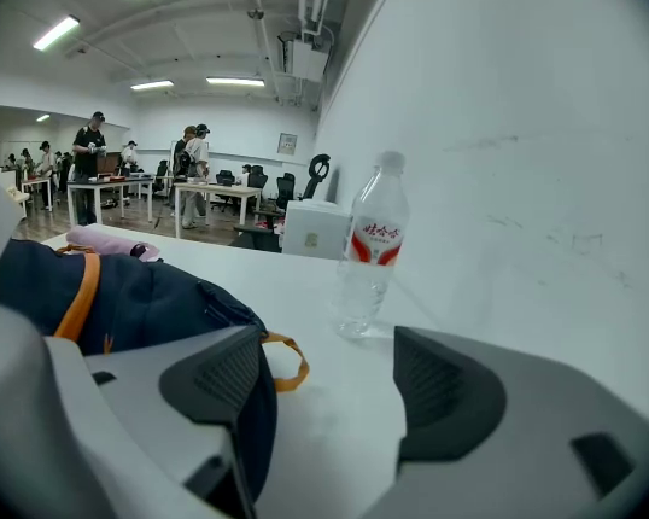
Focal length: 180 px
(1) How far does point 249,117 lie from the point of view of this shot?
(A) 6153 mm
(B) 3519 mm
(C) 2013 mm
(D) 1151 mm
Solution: B
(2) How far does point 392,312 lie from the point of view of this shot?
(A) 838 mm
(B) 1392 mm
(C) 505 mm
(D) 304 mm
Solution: D
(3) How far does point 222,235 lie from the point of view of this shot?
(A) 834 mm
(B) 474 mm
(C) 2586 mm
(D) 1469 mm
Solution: C
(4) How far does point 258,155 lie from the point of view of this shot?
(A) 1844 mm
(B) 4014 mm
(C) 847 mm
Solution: B
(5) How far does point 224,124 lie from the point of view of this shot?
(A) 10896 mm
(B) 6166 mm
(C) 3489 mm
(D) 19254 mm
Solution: C
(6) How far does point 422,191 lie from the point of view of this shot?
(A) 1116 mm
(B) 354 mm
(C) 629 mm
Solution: B
